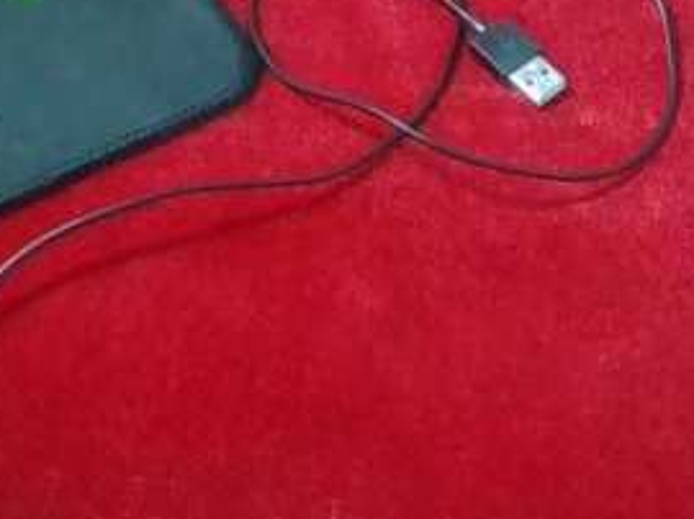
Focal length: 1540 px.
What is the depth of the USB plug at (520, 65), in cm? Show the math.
True size ≈ 3.2 cm
Opposite edges: (483, 28), (554, 99)
Apparent size = √((554 − 483)² + (99 − 28)²) = 100 px
Depth = focal length × true size / apparent size = 1540 × 3.2 / 100 = 49.3 cm
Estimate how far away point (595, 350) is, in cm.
40.2
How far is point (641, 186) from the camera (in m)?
0.434
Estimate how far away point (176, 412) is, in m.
0.398
